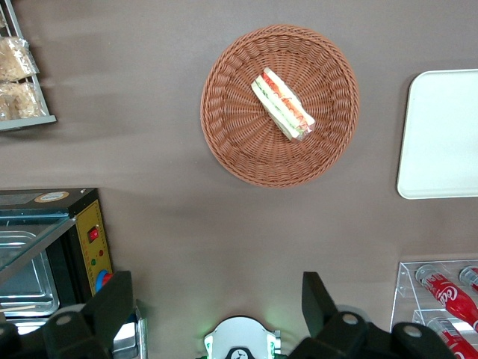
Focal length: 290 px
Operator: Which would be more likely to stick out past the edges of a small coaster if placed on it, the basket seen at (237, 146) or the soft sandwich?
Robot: the basket
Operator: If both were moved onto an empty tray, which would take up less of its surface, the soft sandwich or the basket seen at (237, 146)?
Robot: the soft sandwich
